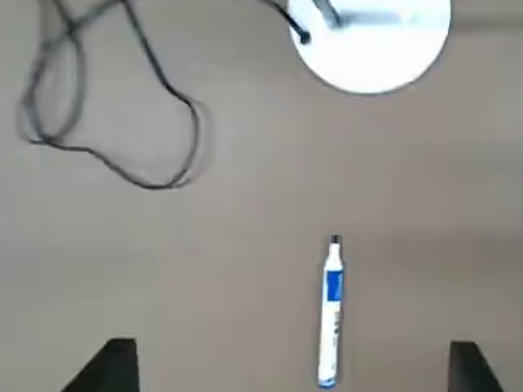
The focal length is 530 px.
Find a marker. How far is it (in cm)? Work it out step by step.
Position in the image: (332, 271)
Edge pixels: (327, 388), (335, 236)
Size in the image = √((335 - 327)² + (388 - 236)²) = 152 px
Real size ≈ 13.8 cm
Depth = focal length × real size / size in the image = 530 × 13.8 / 152 = 48.1 cm
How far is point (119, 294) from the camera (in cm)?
48.7
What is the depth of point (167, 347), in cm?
48.7
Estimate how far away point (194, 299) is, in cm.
48.4
